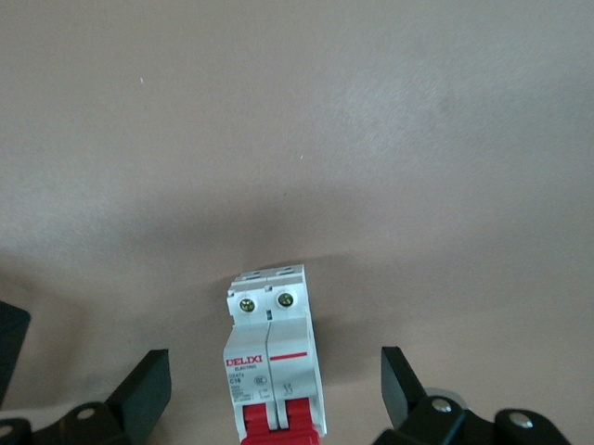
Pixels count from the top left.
What's the range from the camera to the circuit breaker? Round it. Say it as you would aloud.
fifteen centimetres
From this vantage point, how far off is the point at (95, 317)? Round it. Say it as you would aloud.
twenty-one centimetres
